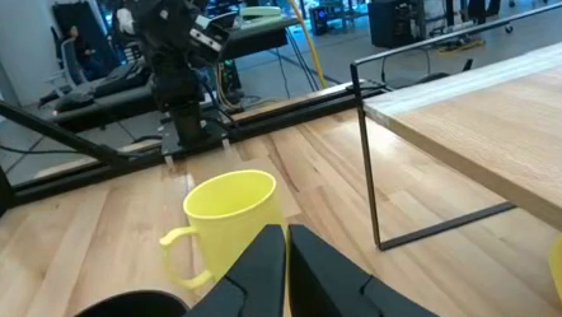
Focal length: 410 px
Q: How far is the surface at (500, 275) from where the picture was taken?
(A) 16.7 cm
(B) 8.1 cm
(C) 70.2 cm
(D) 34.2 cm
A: (D) 34.2 cm
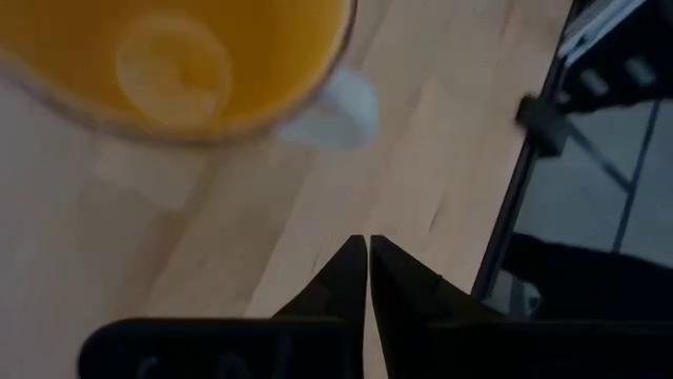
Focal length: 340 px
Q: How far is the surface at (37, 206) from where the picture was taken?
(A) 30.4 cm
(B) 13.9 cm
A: (B) 13.9 cm
